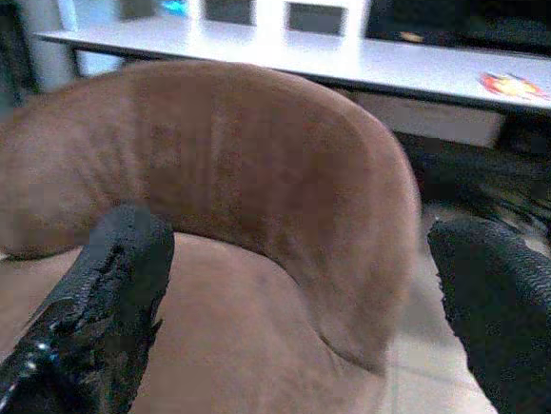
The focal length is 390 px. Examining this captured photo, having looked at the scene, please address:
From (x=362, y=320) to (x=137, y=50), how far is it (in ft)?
2.789

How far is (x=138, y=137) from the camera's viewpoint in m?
0.826

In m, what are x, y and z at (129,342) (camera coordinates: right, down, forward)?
(-0.027, 0.025, 0.073)

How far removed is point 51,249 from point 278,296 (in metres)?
0.477

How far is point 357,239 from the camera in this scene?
23.69 inches

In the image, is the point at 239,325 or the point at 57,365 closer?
the point at 57,365

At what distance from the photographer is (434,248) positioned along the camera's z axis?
102 mm

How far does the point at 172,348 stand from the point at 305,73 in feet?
2.084

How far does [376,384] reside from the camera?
638mm

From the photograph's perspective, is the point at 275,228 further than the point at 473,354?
Yes

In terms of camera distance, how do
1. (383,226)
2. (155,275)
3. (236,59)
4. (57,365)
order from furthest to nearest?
(236,59)
(383,226)
(155,275)
(57,365)

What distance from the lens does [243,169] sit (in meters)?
0.801

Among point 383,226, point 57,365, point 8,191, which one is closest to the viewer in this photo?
point 57,365

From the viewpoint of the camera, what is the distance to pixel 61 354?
0.056m

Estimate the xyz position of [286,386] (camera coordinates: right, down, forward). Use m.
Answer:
(0.017, 0.268, 0.585)

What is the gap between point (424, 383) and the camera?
104.4 centimetres

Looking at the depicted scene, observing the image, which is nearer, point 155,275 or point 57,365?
point 57,365

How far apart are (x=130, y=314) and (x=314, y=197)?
0.646 m

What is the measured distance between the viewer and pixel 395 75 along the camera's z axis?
918mm

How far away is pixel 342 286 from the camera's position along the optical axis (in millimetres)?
614

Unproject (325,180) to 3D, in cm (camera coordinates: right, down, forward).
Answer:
(9.0, -4.8, 69.7)

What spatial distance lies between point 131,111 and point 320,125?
40.6cm
